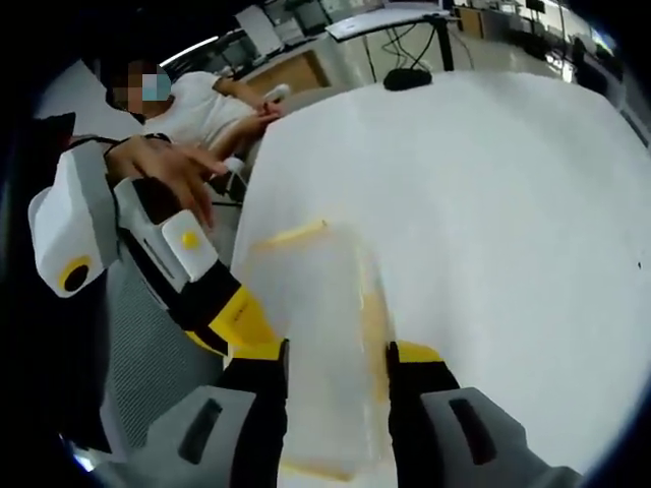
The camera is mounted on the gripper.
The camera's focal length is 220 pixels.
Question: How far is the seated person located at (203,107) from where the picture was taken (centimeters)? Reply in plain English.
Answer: Looking through the camera, the seated person located at (203,107) is about 55.9 cm away.

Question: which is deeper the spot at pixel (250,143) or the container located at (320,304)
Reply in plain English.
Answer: In terms of distance to the camera, between the spot at pixel (250,143) and the container located at (320,304) the larger belongs to the spot at pixel (250,143).

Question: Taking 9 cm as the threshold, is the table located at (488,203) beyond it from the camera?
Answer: yes

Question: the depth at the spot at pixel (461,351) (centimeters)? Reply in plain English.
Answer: In this image, the depth of the spot at pixel (461,351) is roughly 13.7 cm.

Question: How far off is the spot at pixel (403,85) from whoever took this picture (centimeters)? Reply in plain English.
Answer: Relative to the camera, the spot at pixel (403,85) sits at a depth of 30.6 cm.

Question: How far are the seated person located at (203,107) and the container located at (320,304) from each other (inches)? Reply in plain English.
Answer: The vector from the seated person located at (203,107) to the container located at (320,304) has a length of 32.3 in.

